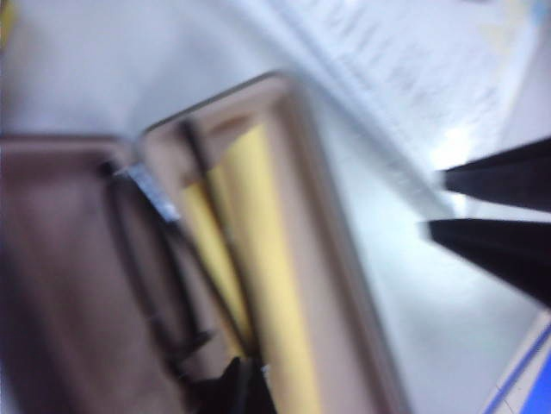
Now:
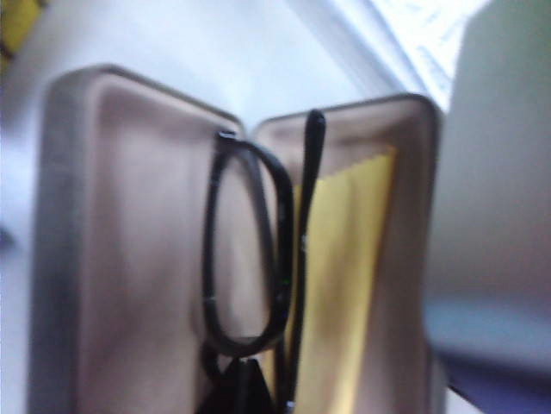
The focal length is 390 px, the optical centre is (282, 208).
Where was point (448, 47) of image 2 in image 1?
[363, 54]
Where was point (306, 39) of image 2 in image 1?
[242, 61]
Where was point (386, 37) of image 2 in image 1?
[311, 52]
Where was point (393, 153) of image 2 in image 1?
moved
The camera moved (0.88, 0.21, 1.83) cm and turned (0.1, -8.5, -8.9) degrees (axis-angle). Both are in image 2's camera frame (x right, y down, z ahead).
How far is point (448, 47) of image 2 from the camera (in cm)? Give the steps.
Same point in image 1: (363, 54)
Lens distortion: small
Corrected for the turn = (363, 54) rotated by (-0.1, 8.5, 8.9) degrees = (450, 67)
Shift in y = 67 - 47 = 20 px
Pixels from centre = 67 - 208 = -141 px
Depth = (focal length × move down - pixels from centre × move ahead) / shift = (390 × 0.21 - (-141) × 1.83) / 20 = (81.9 - (-258.03)) / 20 = 339.93 / 20 = 17.0 cm
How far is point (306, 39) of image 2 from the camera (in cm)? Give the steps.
Same point in image 1: (242, 61)
Lens distortion: small
Corrected for the turn = (242, 61) rotated by (-0.1, 8.5, 8.9) degrees = (323, 62)
Shift in y = 62 - 39 = 23 px
Pixels from centre = 62 - 208 = -146 px
Depth = (focal length × move down - pixels from centre × move ahead) / shift = (390 × 0.21 - (-146) × 1.83) / 23 = (81.9 - (-267.18)) / 23 = 349.08 / 23 = 15.2 cm
